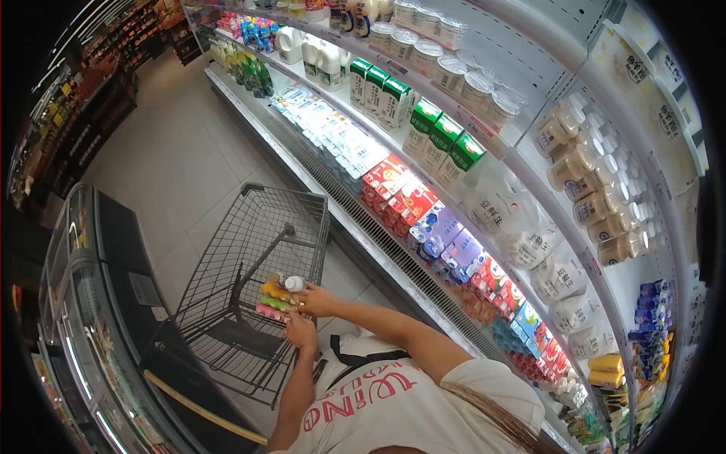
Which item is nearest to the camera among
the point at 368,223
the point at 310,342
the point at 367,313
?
the point at 367,313

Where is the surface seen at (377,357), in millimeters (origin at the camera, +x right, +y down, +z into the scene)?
(31, 258, 417)

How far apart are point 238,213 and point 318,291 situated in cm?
48.7

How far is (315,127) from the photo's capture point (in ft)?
3.253

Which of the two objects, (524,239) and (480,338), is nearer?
(524,239)

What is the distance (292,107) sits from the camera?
1.102 m

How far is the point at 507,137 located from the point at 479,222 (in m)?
0.320

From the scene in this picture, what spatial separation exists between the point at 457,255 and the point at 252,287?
0.894 meters

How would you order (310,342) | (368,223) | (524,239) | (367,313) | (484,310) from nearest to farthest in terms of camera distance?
(367,313) < (310,342) < (524,239) < (484,310) < (368,223)

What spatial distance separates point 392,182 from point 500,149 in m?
0.454

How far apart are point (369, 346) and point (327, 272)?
1.022 m

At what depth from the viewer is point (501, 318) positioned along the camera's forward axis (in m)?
0.755

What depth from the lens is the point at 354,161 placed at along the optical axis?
2.799 ft

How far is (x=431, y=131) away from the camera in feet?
1.987

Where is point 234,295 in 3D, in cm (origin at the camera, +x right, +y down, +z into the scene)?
(-60.0, 31.5, 94.8)

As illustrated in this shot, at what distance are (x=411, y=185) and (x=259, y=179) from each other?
124.3 centimetres

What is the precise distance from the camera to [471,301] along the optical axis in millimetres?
845

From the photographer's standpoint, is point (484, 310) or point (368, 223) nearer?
point (484, 310)

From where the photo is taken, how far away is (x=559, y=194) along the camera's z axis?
0.368 meters

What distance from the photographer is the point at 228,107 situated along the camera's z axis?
5.314 ft

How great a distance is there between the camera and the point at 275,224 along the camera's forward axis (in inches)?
41.23

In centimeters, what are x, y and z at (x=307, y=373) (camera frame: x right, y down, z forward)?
(-13.1, 34.7, 47.0)
